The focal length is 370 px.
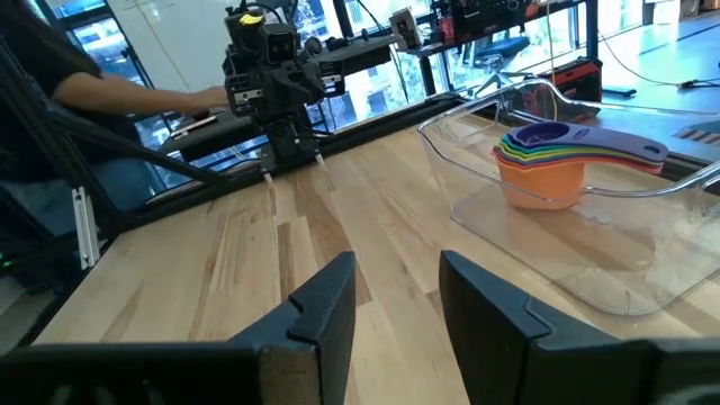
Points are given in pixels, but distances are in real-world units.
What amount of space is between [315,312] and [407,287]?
28.4cm

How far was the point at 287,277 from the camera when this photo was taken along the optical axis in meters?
0.412

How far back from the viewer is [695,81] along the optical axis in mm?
2574

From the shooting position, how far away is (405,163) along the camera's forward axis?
0.599 m

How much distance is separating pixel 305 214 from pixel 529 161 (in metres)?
0.316

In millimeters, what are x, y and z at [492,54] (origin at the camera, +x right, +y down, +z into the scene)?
(1009, -1202, 2927)

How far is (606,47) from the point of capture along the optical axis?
3.499 m

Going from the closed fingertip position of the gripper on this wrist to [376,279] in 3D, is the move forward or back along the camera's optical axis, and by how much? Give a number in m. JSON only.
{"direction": "forward", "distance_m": 0.255}

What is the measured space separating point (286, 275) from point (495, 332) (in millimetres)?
368

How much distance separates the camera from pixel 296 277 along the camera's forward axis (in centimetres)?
40.7

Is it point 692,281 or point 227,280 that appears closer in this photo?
point 692,281

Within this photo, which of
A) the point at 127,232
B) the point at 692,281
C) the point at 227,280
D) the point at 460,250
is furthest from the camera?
the point at 127,232

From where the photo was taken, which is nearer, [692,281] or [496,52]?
[692,281]

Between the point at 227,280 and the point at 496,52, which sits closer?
the point at 227,280

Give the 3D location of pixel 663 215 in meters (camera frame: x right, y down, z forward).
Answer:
(0.255, 0.010, 0.311)

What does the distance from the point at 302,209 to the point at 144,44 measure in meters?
2.850

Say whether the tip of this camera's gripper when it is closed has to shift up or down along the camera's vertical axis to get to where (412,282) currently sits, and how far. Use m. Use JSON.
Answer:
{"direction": "down", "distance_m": 0.056}

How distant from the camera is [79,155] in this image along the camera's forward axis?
0.642 meters

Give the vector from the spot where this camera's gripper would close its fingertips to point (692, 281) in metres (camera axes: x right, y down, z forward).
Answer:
(0.222, 0.038, 0.149)

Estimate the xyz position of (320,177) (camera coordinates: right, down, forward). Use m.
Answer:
(-0.085, -0.048, 0.659)

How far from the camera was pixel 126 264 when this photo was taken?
0.568 m

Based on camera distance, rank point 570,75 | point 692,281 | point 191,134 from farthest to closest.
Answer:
point 570,75 > point 191,134 > point 692,281

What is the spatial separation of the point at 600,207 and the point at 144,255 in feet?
2.064

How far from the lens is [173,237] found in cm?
60.7

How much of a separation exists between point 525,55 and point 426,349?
127.44 inches

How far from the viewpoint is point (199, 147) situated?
3.446ft

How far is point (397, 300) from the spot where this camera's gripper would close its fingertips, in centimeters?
23.2
